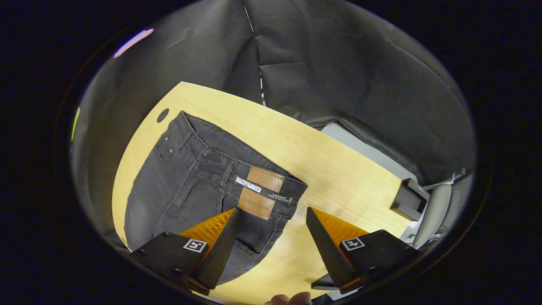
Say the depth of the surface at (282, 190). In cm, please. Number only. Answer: 14.9
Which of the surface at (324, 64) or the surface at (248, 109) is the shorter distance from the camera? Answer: surface at (248, 109)
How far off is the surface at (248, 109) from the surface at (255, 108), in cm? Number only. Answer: 1.2
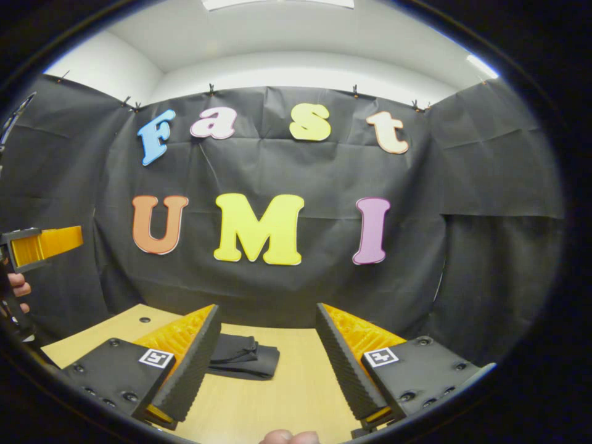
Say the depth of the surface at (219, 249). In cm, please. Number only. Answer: 78.8
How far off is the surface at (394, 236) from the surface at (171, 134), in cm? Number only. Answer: 121.9
